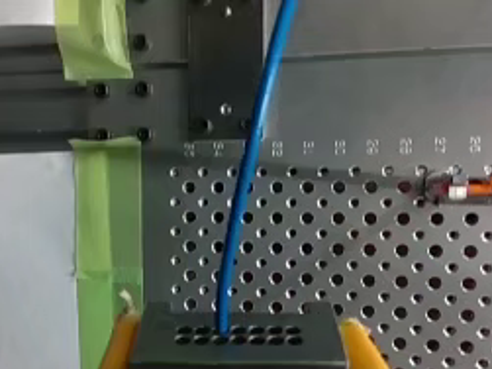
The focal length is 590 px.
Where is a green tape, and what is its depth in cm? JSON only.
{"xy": [91, 20], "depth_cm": 39.6}
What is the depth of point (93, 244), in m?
0.420
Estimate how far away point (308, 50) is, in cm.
37.4
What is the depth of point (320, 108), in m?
0.377
